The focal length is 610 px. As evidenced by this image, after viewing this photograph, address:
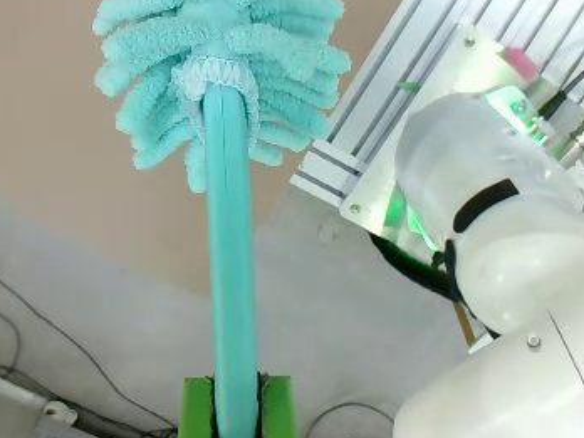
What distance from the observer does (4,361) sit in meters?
1.74

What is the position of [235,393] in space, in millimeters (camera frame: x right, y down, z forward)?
(-11, 37, 124)

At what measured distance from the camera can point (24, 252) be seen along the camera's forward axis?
155.0cm

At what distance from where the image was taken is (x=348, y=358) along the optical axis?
1.70 metres

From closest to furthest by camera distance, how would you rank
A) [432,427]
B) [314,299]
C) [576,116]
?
[432,427] → [576,116] → [314,299]

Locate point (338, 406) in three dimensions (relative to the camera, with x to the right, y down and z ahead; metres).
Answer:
(0.149, 0.570, 1.801)

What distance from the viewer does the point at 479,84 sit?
0.58 meters

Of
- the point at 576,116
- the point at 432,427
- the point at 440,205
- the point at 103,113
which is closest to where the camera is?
the point at 432,427

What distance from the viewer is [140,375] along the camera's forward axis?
5.761 feet

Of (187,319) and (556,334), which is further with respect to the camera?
(187,319)

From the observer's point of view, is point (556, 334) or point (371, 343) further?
point (371, 343)

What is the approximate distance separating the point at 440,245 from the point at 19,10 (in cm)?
40.2

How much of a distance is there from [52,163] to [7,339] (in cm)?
145.4

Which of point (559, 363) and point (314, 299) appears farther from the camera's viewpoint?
point (314, 299)

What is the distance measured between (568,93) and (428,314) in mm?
1142

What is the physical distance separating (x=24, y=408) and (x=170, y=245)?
64.53 inches

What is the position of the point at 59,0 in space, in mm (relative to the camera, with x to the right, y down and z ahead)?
(-169, -164, 410)

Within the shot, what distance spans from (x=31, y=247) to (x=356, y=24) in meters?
1.36

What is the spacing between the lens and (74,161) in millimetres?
476

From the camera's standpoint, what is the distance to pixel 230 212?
128 mm

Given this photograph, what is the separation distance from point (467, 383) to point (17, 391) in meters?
1.79

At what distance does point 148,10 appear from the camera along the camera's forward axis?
130 mm

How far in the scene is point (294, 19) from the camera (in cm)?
14.2
